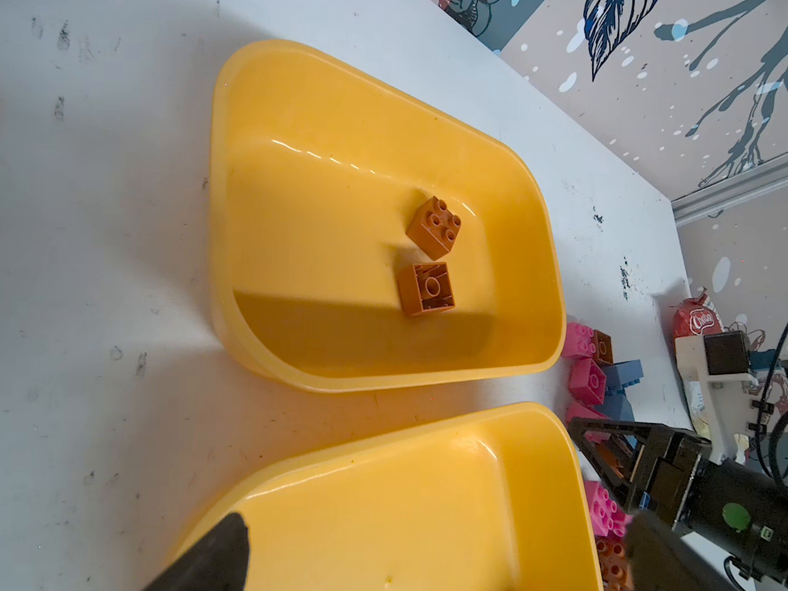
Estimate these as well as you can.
If the arm carries something sideways from the pink lego seen at (586, 377) to the small brown lego seen at (436, 224), which direction does it move across the picture, left or right?
Answer:
Left.
Reading across the image the way English is read, which one comes later, the small brown lego seen at (436, 224) or the pink lego seen at (586, 377)?
Answer:
The pink lego.
